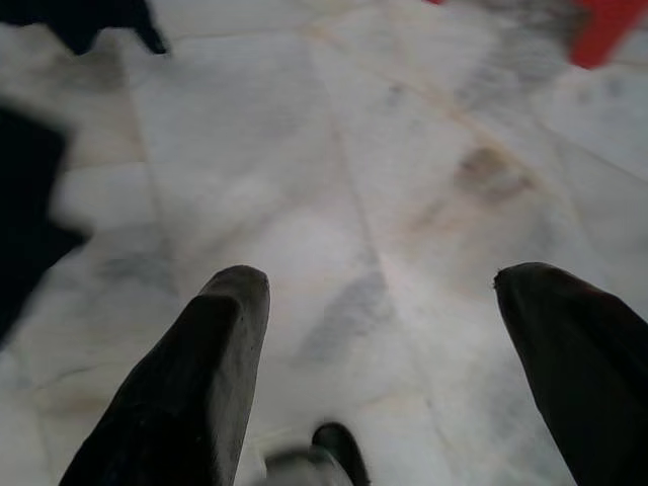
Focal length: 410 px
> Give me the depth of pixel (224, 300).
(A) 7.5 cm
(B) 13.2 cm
(A)
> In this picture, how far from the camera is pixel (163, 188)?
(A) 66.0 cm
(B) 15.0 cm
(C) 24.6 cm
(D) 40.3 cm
(A)
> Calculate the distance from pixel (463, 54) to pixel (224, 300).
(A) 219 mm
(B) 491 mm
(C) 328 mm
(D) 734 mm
(D)
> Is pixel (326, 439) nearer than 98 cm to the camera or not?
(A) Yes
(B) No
(A)
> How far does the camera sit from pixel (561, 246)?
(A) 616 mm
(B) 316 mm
(A)
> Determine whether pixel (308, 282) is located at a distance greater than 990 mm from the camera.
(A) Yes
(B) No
(B)
